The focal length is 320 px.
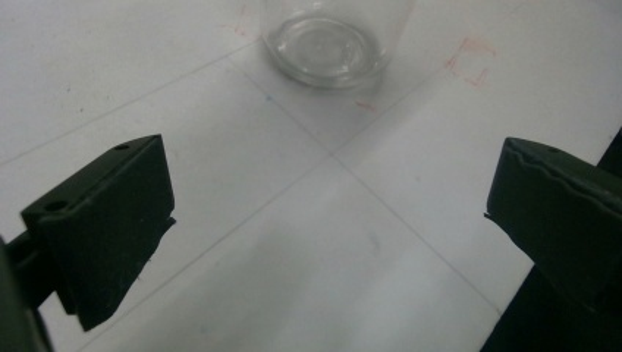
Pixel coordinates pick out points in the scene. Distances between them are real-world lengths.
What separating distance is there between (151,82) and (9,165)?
0.075m

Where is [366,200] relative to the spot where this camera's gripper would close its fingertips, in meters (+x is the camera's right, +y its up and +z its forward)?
(0.022, -0.017, 0.051)

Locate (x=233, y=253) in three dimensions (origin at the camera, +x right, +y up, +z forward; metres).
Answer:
(-0.033, -0.033, 0.137)

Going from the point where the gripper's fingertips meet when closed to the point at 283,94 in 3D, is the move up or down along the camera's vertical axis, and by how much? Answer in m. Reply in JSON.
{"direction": "up", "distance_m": 0.043}

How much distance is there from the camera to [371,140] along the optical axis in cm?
17.8

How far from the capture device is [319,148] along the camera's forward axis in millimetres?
170

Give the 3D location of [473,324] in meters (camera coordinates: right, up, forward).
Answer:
(0.069, -0.063, 0.135)

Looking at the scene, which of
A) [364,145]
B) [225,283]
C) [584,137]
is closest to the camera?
[225,283]

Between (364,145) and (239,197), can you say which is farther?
(364,145)

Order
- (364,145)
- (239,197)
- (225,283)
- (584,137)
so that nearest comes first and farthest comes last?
(225,283)
(239,197)
(364,145)
(584,137)

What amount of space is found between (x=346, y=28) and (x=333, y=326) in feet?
0.626

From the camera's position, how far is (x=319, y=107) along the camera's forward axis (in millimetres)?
185

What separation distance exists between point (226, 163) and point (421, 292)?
0.358 feet

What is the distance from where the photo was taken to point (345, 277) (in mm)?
138

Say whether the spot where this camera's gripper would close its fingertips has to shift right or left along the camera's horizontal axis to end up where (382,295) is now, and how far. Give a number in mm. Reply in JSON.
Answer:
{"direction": "right", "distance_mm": 26}

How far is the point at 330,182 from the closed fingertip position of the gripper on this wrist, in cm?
5.4

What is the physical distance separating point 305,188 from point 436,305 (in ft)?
0.257

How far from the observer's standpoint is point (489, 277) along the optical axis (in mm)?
147

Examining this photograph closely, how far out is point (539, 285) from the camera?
147 millimetres

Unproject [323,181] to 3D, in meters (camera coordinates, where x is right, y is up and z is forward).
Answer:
(0.006, -0.002, 0.161)

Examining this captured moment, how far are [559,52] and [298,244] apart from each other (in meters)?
0.255

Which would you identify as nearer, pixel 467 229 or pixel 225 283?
pixel 225 283

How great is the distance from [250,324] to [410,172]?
10.8 cm

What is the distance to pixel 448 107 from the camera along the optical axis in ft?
0.650

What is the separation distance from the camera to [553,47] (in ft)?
0.805

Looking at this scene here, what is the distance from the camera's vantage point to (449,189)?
0.168m

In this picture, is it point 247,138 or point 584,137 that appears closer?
point 247,138
